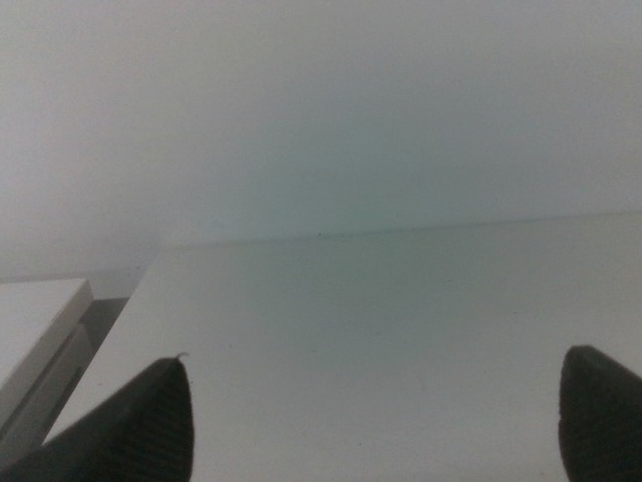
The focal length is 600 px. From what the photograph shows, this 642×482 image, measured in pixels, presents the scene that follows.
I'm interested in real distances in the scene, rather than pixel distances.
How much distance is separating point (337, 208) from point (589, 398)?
0.54 m

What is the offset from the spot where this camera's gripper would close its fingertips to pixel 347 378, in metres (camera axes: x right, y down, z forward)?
(0.008, 0.066, 0.308)

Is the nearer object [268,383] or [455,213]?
[268,383]

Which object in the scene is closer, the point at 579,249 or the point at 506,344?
the point at 506,344

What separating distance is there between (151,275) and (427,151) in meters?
0.30

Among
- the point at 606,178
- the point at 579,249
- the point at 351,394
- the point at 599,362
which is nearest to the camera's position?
the point at 599,362

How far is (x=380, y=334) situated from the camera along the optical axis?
0.47 metres

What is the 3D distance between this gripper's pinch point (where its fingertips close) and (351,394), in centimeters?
30.1

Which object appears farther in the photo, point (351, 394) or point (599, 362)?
point (351, 394)

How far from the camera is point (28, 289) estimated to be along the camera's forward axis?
604 millimetres

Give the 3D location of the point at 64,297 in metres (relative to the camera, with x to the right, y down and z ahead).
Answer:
(-0.239, 0.053, 0.584)

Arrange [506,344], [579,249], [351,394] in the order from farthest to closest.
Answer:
[579,249]
[506,344]
[351,394]

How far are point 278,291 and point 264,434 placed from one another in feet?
0.60

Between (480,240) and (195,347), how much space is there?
29.7 centimetres

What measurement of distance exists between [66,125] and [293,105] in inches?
8.71

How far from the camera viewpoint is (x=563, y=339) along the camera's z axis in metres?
0.44

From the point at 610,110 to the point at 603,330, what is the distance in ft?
0.81

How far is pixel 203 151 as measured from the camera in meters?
0.61

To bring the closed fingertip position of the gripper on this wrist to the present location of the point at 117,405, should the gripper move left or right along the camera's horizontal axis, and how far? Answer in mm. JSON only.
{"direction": "left", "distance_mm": 43}

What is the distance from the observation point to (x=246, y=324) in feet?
1.65

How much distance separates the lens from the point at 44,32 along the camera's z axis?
0.57 meters

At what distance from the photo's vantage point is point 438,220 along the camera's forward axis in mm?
636

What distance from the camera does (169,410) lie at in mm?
109

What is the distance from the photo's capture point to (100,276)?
680 mm

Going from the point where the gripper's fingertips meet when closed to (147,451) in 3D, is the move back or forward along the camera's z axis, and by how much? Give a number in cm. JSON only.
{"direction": "back", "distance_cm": 1.9}

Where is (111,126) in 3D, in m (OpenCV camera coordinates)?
(-0.203, -0.111, 0.604)

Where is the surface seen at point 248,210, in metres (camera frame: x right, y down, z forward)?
(-0.076, -0.032, 0.639)
